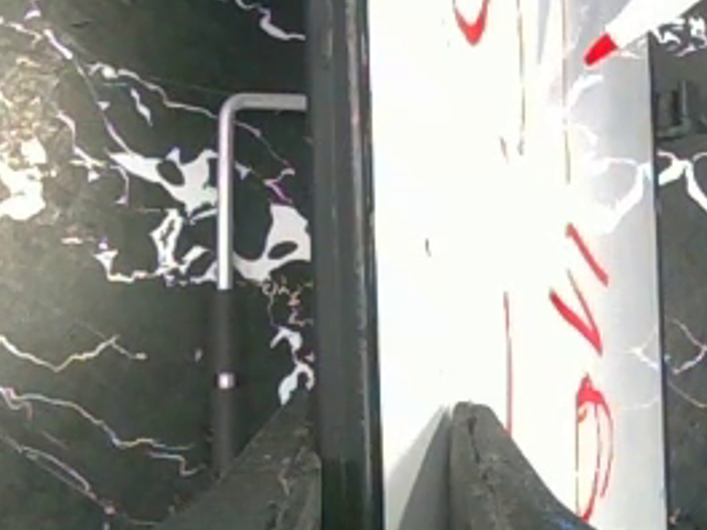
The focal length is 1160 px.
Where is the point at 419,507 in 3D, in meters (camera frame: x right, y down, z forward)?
(0.007, 0.027, 0.128)

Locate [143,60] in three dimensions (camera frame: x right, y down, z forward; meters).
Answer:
(-0.065, -0.064, 0.364)

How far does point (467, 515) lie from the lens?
0.349 ft

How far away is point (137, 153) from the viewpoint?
362 mm

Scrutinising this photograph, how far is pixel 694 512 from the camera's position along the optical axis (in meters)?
0.411

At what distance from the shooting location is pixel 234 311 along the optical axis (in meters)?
0.367

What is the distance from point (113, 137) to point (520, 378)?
20.8cm

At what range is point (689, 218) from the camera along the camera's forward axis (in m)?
0.418

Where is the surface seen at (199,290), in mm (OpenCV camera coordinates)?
(-47, 8, 365)

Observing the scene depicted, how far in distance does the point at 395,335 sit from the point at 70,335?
0.246 meters

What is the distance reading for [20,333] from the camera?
1.147ft

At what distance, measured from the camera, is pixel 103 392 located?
355 millimetres

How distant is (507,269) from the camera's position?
0.180 m

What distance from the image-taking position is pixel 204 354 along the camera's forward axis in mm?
365

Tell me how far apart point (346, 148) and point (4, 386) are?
255 mm

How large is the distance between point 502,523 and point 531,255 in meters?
0.105
